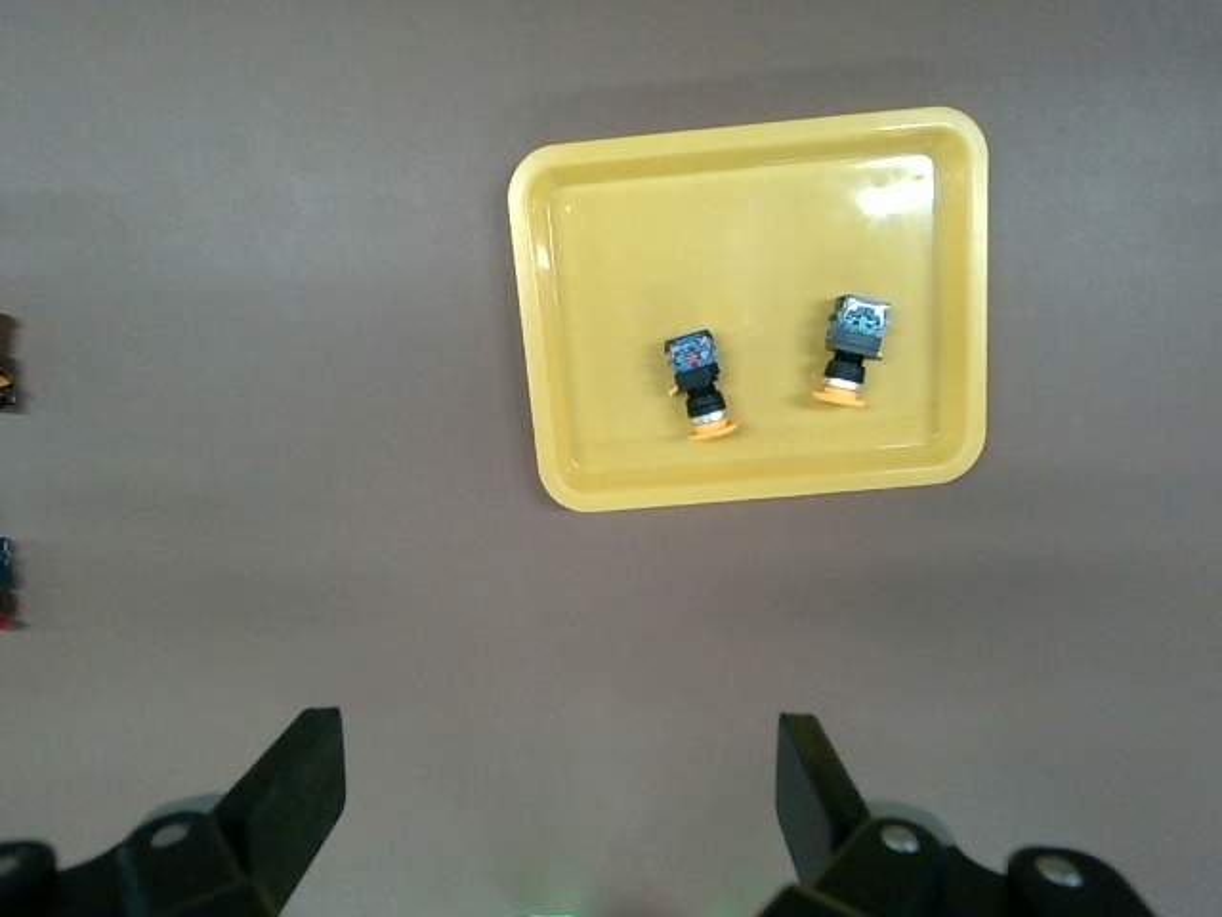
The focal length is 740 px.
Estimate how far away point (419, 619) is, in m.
0.611
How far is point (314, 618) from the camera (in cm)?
61.4
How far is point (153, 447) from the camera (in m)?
0.589
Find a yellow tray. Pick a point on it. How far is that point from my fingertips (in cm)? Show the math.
Where the fingertips would meet: pixel (567, 730), depth ~ 16.4 cm
Yellow tray: pixel (592, 268), depth ~ 55.3 cm
Forward = object depth - fingertip depth = 55.3 - 16.4 = 38.9 cm
Right of the fingertips ~ -0.6 cm
Down from the fingertips ~ -20.4 cm
Total distance = sqrt(forward**2 + right**2 + down**2) = sqrt(38.9**2 + (-0.6)**2 + (-20.4)**2) = 43.9 cm
